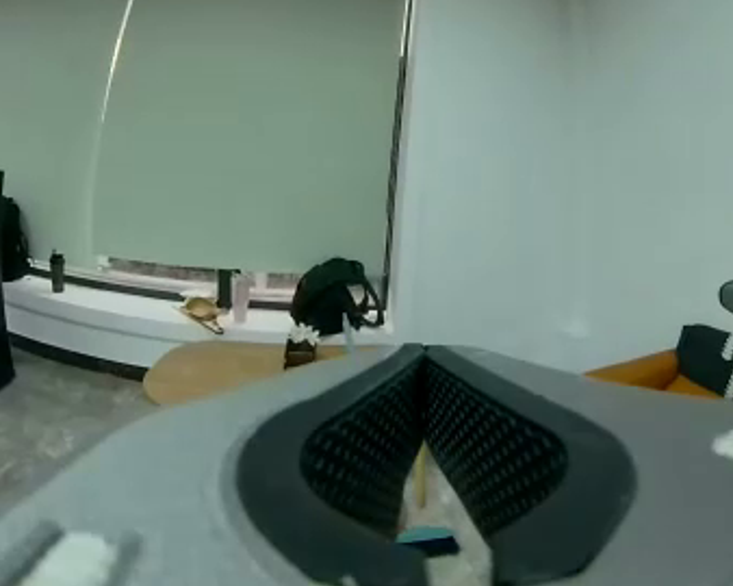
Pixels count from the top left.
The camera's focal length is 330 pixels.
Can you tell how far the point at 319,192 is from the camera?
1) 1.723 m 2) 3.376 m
1) 1.723 m
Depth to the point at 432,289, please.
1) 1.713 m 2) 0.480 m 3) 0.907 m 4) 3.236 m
1) 1.713 m
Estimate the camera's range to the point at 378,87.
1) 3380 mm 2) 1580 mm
2) 1580 mm
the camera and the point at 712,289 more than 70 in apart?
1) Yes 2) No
2) No
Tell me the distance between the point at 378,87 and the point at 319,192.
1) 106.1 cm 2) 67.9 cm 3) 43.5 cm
2) 67.9 cm
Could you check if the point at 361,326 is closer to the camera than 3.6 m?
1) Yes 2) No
1) Yes
